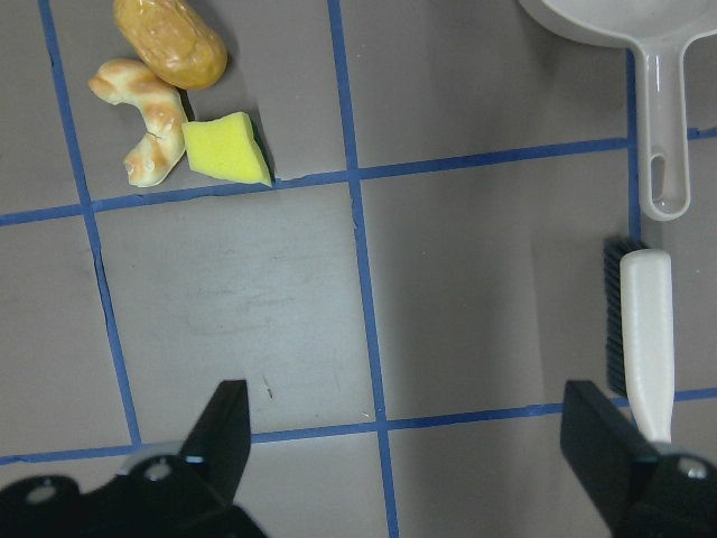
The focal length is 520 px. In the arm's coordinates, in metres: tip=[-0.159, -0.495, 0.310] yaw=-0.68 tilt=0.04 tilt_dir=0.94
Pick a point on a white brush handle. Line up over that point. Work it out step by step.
White brush handle: at (645, 271)
Spot straight below the gripper: (389, 251)
Gap right in the picture ≈ 0.200 m
Gap up in the picture ≈ -0.011 m
Picture right, in the arm's axes = (cos(yaw), sin(yaw)) = (cos(-0.68), sin(-0.68)) = (0.778, -0.629)
Picture up, in the arm's axes = (-sin(yaw), cos(yaw)) = (0.629, 0.778)
Move = gap right × picture right + gap up × picture up = 0.200 × (0.778, -0.629) + (-0.011) × (0.629, 0.778) = (0.149, -0.134) m
Goal = tip + move = (-0.159, -0.495) + (0.149, -0.134) = (-0.010, -0.629) m
Distance to move = √(0.149² + (-0.134)²) = 0.200 m
Already lined up (within 0.02 m)? 0.200 ≥ 0.02, so no
